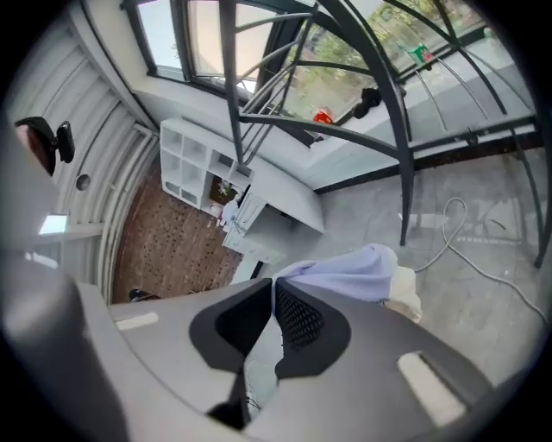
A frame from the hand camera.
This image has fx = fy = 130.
Input: Give me the depth of the surface at (x=325, y=194). I need it in metres. Digits only.
Output: 1.42
Input: In terms of distance to the camera, which is greater: the surface at (x=235, y=226) or the surface at (x=387, y=184)?
Output: surface at (x=235, y=226)
Input: Order the surface at (x=378, y=141) and the surface at (x=261, y=218) by distance to the camera: which is closest?
Output: surface at (x=378, y=141)
